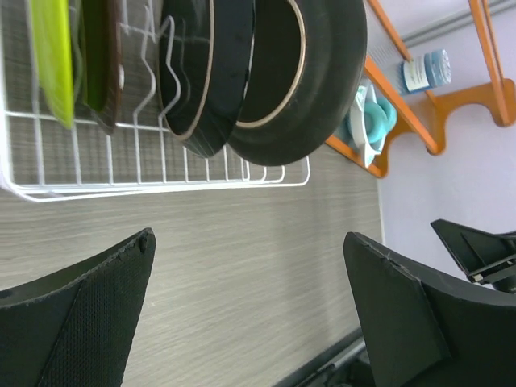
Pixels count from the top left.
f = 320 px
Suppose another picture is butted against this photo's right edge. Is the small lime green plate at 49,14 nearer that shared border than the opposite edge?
No.
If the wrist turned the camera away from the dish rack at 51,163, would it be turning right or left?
Right.
